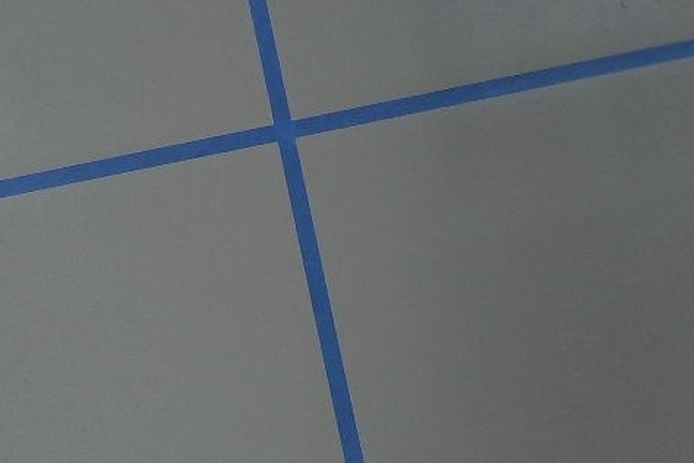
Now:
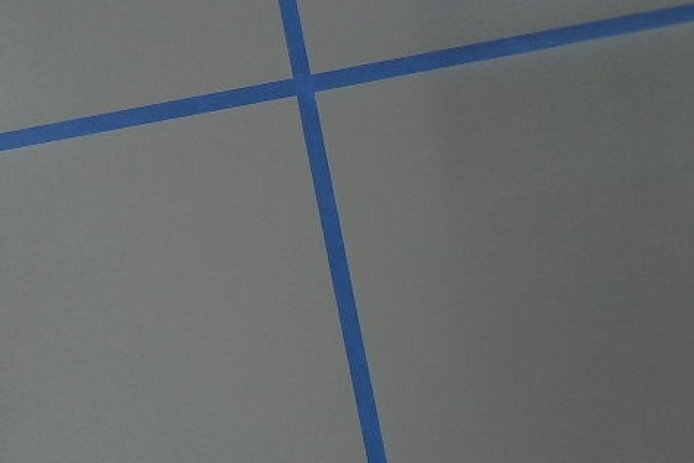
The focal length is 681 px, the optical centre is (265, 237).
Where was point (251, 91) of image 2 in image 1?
[233, 138]
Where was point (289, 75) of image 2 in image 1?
[269, 122]
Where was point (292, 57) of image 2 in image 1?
[272, 105]
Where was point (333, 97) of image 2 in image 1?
[313, 142]
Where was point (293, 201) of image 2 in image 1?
[277, 245]
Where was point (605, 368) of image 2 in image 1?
[586, 404]
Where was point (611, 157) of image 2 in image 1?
[586, 196]
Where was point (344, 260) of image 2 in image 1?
[328, 302]
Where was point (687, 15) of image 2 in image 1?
[657, 56]
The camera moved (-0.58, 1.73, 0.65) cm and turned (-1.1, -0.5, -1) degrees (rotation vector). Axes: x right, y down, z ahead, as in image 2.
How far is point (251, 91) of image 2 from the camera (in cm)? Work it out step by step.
In image 1: (233, 138)
Lens distortion: small
Corrected for the turn = (233, 138) rotated by (1.1, 0.5, 1) degrees = (241, 124)
Shift in y = 124 - 91 = 33 px
Pixels from centre = 124 - 237 = -113 px
Depth = (focal length · move down - pixels from centre · move ahead) / shift = (681 · 1.73 - (-113) · 0.65) / 33 = (1178.13 - (-73.45)) / 33 = 1251.58 / 33 = 37.9 cm
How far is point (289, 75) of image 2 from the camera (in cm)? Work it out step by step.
In image 1: (269, 122)
Lens distortion: small
Corrected for the turn = (269, 122) rotated by (1.1, 0.5, 1) degrees = (277, 109)
Shift in y = 109 - 75 = 34 px
Pixels from centre = 109 - 237 = -128 px
Depth = (focal length · move down - pixels from centre · move ahead) / shift = (681 · 1.73 - (-128) · 0.65) / 34 = (1178.13 - (-83.2)) / 34 = 1261.33 / 34 = 37.1 cm
